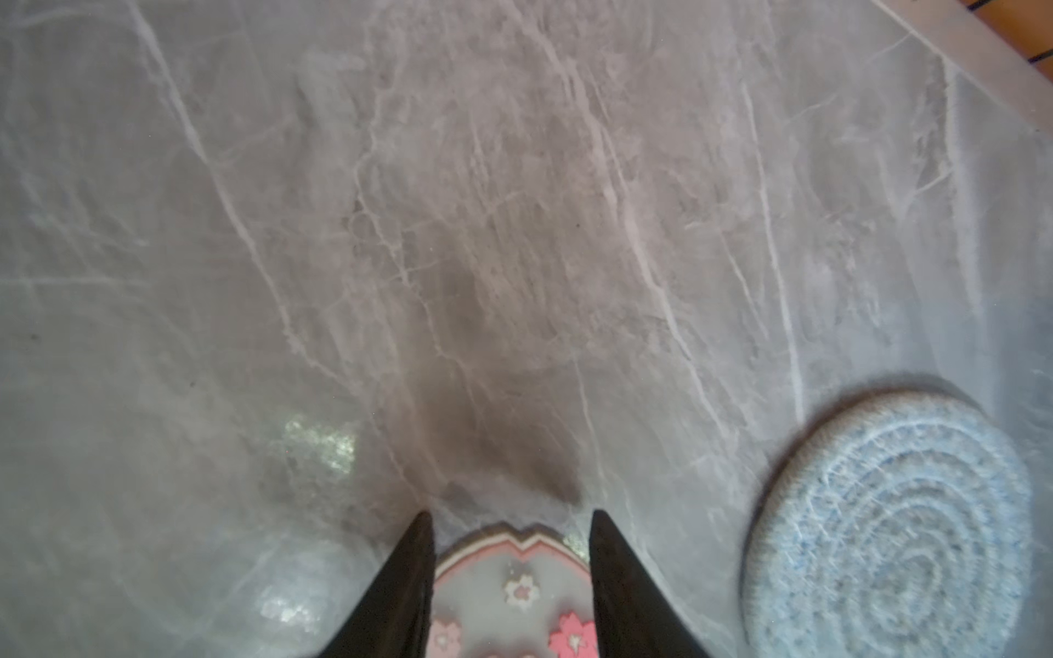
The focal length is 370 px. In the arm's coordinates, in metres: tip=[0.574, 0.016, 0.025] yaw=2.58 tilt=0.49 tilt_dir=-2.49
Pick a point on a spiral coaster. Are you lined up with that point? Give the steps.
Spiral coaster: pixel (890, 551)
Spot straight below the gripper: (511, 519)
Gap right in the image: about 0.118 m
Gap up in the image: about -0.017 m
Image right, in the arm's axes = (cos(yaw), sin(yaw)) = (cos(2.58), sin(2.58)) = (-0.846, 0.533)
Image up, in the arm's axes = (-sin(yaw), cos(yaw)) = (-0.533, -0.846)
Move = gap right * image right + gap up * image up = 0.118 * (-0.846, 0.533) + (-0.017) * (-0.533, -0.846) = (-0.091, 0.077) m
Goal = tip + move = (0.574, 0.016) + (-0.091, 0.077) = (0.483, 0.093) m
Length of the move = sqrt((-0.091)^2 + 0.077^2) = 0.119 m
Lined up (within 0.02 m)? 0.119 >= 0.02, so no
